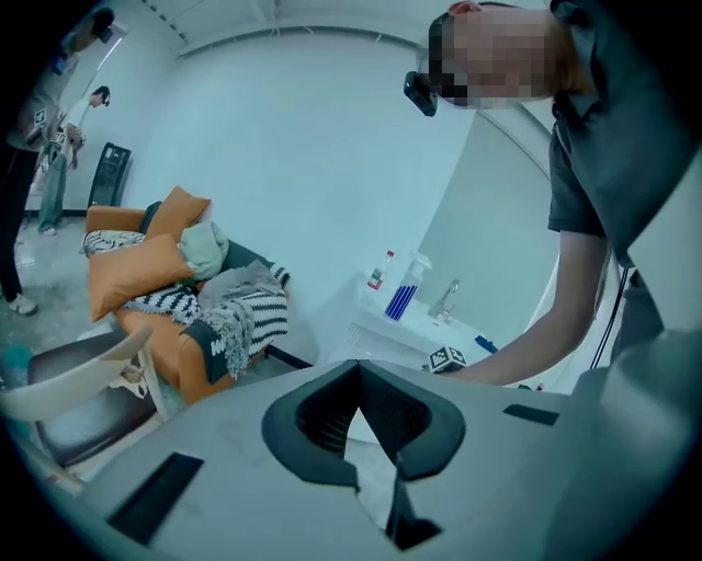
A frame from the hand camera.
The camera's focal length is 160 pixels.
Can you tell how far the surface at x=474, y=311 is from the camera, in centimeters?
121.8
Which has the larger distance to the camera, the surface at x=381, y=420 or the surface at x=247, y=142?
surface at x=247, y=142
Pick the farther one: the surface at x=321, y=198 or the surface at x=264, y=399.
surface at x=321, y=198
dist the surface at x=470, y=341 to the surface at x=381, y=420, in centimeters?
110.2
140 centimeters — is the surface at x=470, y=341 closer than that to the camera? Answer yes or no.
yes
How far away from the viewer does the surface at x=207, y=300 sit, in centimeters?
65.7
